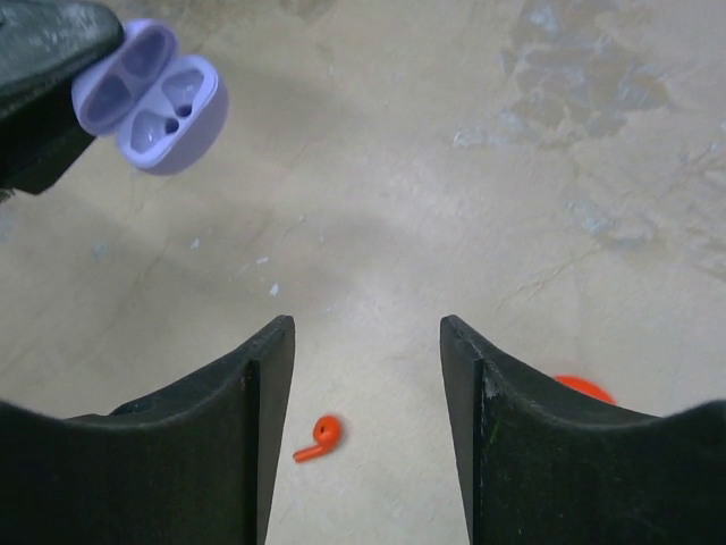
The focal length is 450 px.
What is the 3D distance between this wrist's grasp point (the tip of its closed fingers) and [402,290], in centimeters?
10.7

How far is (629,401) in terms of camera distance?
0.210 meters

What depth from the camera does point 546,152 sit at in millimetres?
251

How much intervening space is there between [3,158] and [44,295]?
0.649ft

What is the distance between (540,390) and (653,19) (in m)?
0.271

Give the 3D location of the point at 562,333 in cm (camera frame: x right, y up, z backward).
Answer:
(9.7, -2.8, -22.6)

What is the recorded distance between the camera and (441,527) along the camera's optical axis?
8.63 inches

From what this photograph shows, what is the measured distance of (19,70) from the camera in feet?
0.460

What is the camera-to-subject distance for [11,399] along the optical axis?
31.3cm

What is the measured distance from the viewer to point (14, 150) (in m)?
0.169

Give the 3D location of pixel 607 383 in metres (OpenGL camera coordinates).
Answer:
(0.115, -0.051, -0.215)

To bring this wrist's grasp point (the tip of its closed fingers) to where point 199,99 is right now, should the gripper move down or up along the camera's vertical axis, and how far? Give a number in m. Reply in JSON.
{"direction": "up", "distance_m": 0.082}

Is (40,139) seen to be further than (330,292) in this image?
No

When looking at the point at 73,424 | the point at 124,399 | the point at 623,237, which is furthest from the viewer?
the point at 124,399

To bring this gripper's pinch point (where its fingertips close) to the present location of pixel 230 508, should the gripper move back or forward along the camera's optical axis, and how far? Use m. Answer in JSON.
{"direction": "back", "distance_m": 0.068}

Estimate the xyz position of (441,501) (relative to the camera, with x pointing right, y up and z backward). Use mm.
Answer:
(36, -112, -222)

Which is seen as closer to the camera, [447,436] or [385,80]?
[447,436]

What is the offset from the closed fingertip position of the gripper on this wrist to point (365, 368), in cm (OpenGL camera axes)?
(-0.2, -3.4, -10.0)

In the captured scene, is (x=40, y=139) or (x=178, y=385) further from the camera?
(x=40, y=139)

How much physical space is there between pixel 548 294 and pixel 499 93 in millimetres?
126

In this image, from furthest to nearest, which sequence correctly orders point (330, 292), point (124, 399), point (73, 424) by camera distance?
1. point (124, 399)
2. point (330, 292)
3. point (73, 424)

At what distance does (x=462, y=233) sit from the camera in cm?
25.3

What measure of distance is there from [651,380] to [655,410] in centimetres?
1.4

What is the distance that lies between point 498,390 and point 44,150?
18.9 cm

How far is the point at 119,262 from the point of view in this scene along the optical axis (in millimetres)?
316

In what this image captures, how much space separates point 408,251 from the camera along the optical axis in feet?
0.849

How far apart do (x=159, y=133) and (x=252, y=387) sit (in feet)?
0.393
